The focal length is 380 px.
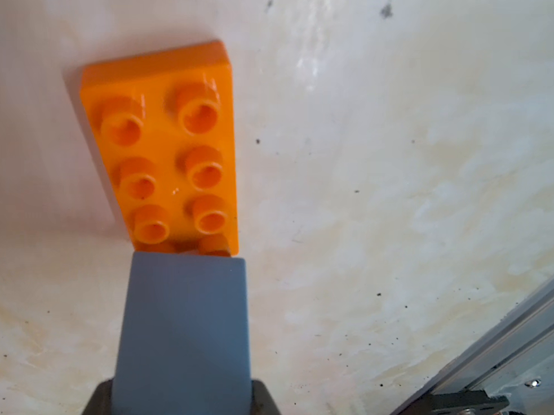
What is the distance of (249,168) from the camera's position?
0.110 meters

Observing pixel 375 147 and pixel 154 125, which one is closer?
pixel 154 125

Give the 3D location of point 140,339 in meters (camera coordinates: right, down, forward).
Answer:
(-0.032, 0.029, 0.086)

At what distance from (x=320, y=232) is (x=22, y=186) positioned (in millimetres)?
99

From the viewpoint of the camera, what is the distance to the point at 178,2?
0.235ft

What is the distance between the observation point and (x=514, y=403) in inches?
14.22

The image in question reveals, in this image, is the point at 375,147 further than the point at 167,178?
Yes

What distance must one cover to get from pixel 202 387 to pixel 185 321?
1.4cm

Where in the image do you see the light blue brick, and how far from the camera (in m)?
(180, 332), 0.090 m

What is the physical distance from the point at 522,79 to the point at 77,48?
111mm

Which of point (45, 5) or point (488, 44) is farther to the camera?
point (488, 44)

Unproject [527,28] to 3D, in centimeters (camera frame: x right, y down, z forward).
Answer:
(5.6, -3.9, 10.3)

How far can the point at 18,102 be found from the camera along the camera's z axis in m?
0.074

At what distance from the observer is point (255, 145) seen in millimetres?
105

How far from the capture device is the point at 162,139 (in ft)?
0.264

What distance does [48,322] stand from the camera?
0.142 metres

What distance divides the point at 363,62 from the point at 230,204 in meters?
0.045

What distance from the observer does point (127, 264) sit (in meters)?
0.128
